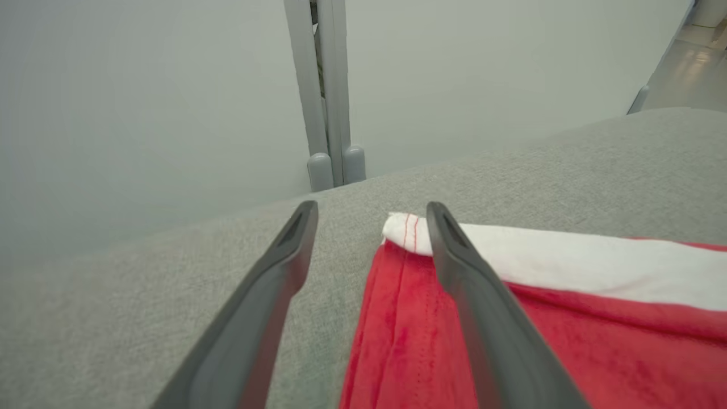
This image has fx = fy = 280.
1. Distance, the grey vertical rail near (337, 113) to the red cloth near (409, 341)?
approximately 15.5 inches
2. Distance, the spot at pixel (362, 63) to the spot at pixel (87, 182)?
approximately 16.4 inches
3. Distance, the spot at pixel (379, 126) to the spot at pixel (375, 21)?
approximately 6.3 inches
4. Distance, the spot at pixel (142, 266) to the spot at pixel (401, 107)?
approximately 16.9 inches
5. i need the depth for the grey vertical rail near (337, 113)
approximately 17.7 inches
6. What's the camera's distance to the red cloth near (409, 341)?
approximately 4.4 inches
